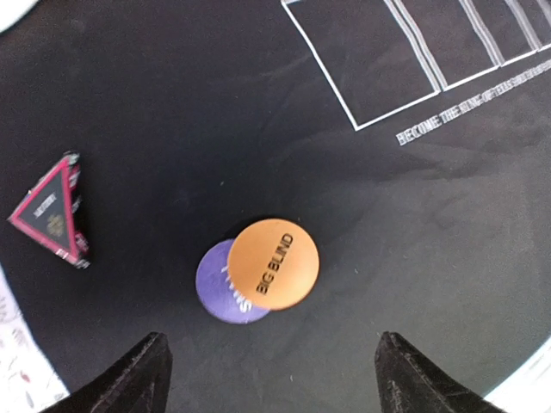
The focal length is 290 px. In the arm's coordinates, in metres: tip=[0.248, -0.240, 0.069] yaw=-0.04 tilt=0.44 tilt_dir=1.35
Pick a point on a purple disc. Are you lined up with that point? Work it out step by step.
Purple disc: pixel (220, 298)
Going straight down, the gripper lands at: (265, 298)
Offset right in the image ≈ -0.025 m
Offset up in the image ≈ -0.001 m
Image right, in the arm's axes = (cos(yaw), sin(yaw)) = (cos(-0.04), sin(-0.04)) = (0.999, -0.040)
Image up, in the arm's axes = (-sin(yaw), cos(yaw)) = (0.040, 0.999)
Move = offset right × image right + offset up × image up = -0.025 × (0.999, -0.040) + (-0.001) × (0.040, 0.999) = (-0.025, 0.000) m
Goal = tip + move = (0.248, -0.240) + (-0.025, 0.000) = (0.223, -0.240) m
Length of the move = √((-0.025)² + 0.000²) = 0.025 m
Lined up (within 0.02 m)? 0.025 ≥ 0.02, so no
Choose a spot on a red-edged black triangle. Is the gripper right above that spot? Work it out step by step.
Red-edged black triangle: pixel (45, 215)
Going straight down, the gripper lands at: (265, 298)
Offset right in the image ≈ -0.133 m
Offset up in the image ≈ 0.045 m
Image right, in the arm's axes = (cos(yaw), sin(yaw)) = (cos(-0.04), sin(-0.04)) = (0.999, -0.040)
Image up, in the arm's axes = (-sin(yaw), cos(yaw)) = (0.040, 0.999)
Move = offset right × image right + offset up × image up = -0.133 × (0.999, -0.040) + 0.045 × (0.040, 0.999) = (-0.131, 0.050) m
Goal = tip + move = (0.248, -0.240) + (-0.131, 0.050) = (0.117, -0.190) m
Length of the move = √((-0.131)² + 0.050²) = 0.140 m
Lined up (within 0.02 m)? 0.140 ≥ 0.02, so no
